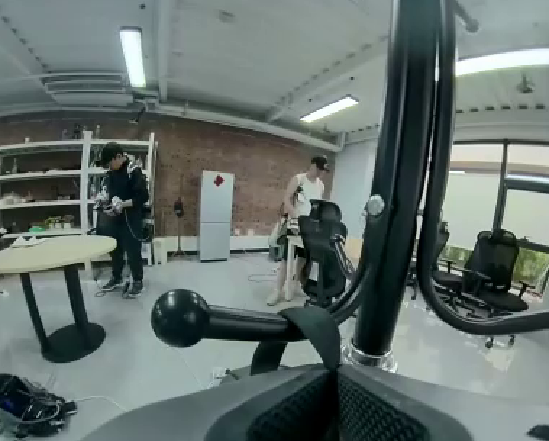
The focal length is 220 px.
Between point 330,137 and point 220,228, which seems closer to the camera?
point 220,228

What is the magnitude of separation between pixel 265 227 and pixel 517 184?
4397 mm

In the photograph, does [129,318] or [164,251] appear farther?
[164,251]

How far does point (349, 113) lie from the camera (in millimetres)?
3684

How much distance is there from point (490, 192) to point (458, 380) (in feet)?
9.47

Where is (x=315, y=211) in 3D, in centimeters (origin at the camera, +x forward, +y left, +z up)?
(164.0, -30.1, 7.5)

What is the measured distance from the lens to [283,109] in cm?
367.8

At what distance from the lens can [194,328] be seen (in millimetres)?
80

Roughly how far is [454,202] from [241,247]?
3941 millimetres

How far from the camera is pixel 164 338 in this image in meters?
0.08

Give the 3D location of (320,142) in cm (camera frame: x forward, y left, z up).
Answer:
(464.4, -94.6, 169.8)

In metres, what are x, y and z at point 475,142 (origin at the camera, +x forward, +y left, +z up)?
(2.500, -3.010, 1.385)

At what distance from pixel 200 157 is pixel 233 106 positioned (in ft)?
3.63

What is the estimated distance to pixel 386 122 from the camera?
0.375 ft

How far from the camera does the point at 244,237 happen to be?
14.202 feet

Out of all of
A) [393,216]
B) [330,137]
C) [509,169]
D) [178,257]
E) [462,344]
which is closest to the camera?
[393,216]

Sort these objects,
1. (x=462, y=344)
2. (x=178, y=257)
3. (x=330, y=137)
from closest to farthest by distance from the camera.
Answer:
(x=462, y=344), (x=178, y=257), (x=330, y=137)

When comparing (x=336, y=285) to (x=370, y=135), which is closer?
(x=336, y=285)

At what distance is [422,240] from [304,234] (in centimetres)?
166.7

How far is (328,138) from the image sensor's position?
479.0 cm

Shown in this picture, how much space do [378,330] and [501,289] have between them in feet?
9.28

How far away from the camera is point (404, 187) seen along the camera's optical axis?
112mm

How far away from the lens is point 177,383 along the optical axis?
3.581 ft
